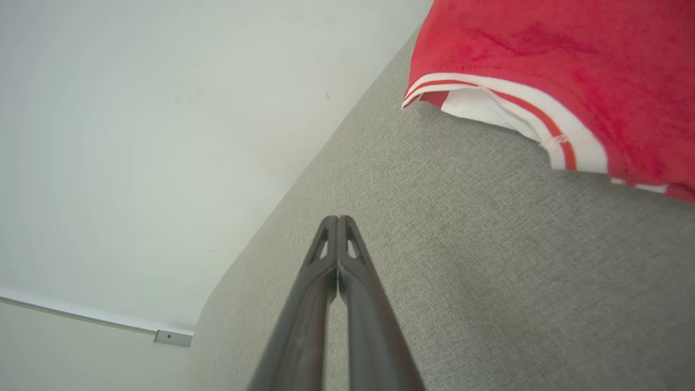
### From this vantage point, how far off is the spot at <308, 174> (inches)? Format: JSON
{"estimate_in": 16.4}

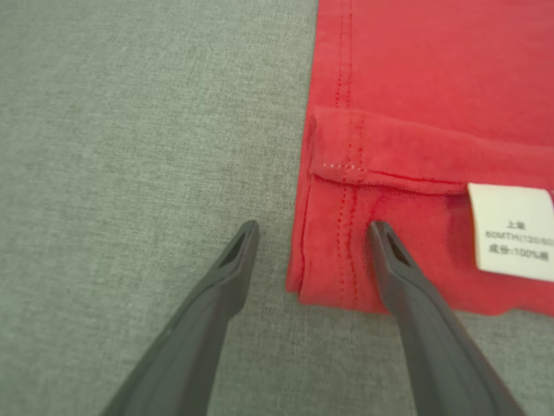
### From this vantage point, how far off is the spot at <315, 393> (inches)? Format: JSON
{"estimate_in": 3.3}

